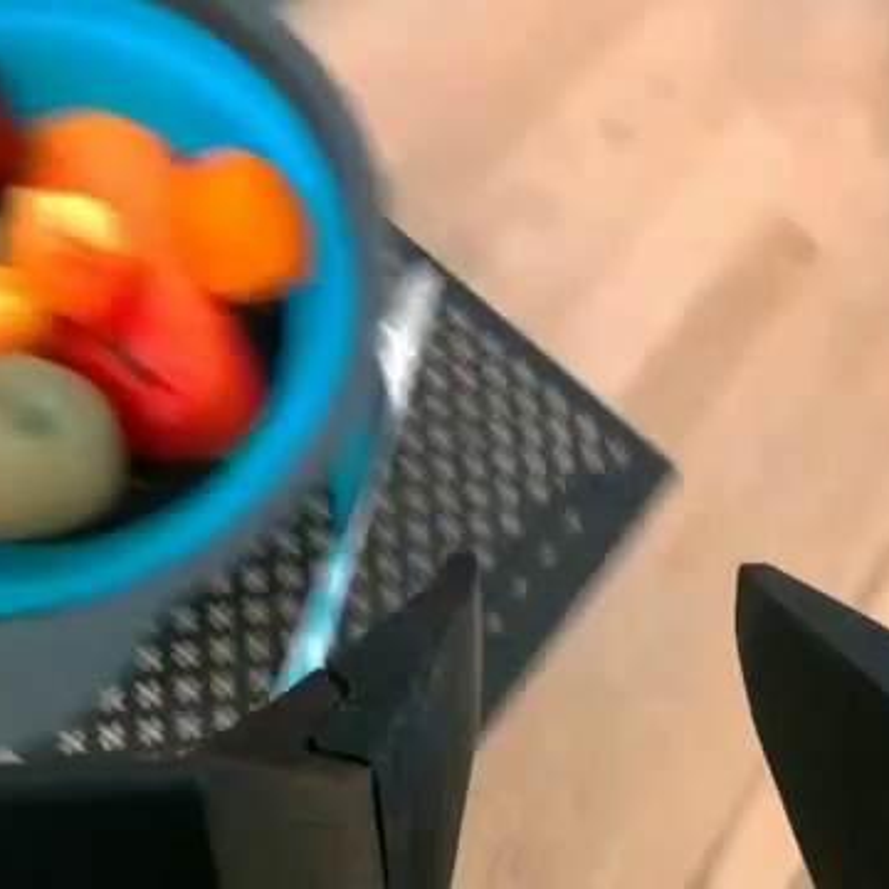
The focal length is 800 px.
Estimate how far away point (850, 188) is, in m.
0.536
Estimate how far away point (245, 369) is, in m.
0.226
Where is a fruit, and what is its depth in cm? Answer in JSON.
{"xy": [8, 445], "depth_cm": 18.1}
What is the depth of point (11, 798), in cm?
3.6
